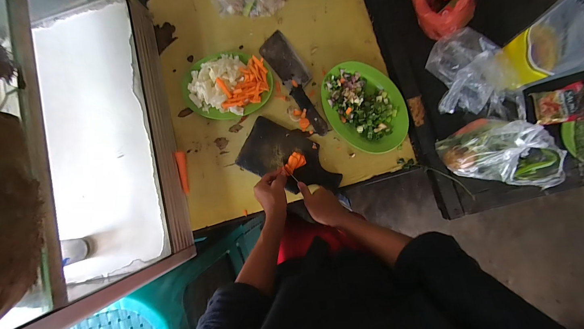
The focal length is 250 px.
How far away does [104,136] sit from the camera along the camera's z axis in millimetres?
673

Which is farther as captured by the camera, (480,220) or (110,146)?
(480,220)

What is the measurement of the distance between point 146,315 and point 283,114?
0.558m

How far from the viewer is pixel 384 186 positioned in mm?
1430

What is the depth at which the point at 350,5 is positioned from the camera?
0.689 meters

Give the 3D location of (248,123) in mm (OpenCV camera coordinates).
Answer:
(-118, -111, 687)

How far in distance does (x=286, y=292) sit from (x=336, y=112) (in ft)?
1.529

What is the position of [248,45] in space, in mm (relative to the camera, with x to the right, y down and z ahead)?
(-124, -339, 717)

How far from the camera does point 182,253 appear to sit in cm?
60.9

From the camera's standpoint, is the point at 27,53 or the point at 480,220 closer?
the point at 27,53

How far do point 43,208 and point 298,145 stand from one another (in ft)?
1.596

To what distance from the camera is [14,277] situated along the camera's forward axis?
0.974ft

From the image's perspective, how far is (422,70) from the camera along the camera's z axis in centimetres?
60.9

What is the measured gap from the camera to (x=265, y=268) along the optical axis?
0.379 meters

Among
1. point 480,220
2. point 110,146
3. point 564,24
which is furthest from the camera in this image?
point 480,220

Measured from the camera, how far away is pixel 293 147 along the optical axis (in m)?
0.654

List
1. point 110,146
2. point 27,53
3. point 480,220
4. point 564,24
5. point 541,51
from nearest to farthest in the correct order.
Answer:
1. point 27,53
2. point 564,24
3. point 541,51
4. point 110,146
5. point 480,220

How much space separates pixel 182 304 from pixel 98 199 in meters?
0.340

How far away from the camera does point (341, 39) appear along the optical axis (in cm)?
68.0

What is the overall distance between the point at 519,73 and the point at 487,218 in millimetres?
1181

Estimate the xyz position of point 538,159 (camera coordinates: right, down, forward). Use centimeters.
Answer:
(55.5, -1.1, 56.6)

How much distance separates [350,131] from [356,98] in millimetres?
82

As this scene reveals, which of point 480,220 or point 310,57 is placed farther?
point 480,220
